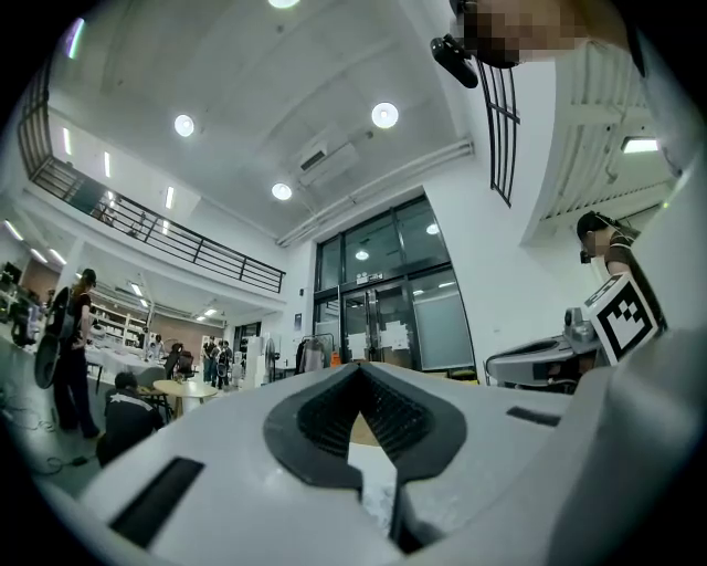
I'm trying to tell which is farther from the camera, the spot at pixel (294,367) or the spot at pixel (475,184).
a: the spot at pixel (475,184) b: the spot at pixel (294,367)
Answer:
b
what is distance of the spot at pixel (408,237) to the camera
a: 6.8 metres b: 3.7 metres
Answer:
b
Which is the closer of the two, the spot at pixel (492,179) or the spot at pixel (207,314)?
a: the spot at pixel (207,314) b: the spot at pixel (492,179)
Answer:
b
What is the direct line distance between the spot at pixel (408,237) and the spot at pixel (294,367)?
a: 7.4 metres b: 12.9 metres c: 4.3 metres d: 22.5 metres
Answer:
c
